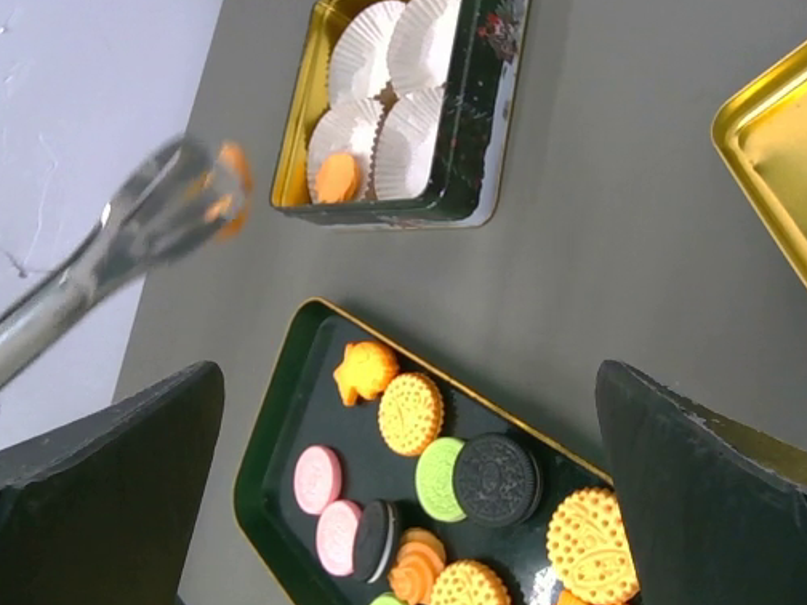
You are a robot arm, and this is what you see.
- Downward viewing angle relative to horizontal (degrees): 41 degrees
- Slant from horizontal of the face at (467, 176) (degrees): 89 degrees
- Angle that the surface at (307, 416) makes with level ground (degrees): 1 degree
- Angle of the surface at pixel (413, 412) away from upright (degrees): 88 degrees
